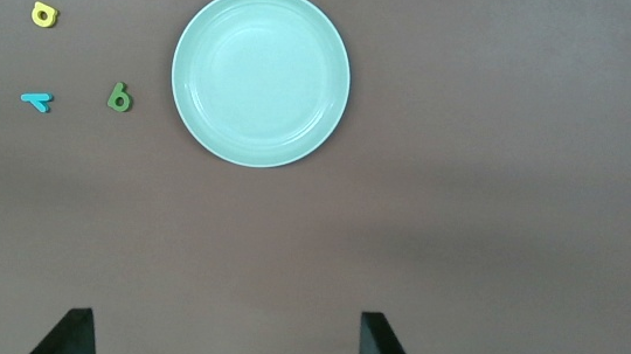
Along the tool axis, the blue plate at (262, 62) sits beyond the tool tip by 0.372 meters.
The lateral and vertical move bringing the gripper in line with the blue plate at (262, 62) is 0.016 meters to the right and 0.126 meters up.
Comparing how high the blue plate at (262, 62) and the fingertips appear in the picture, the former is higher.
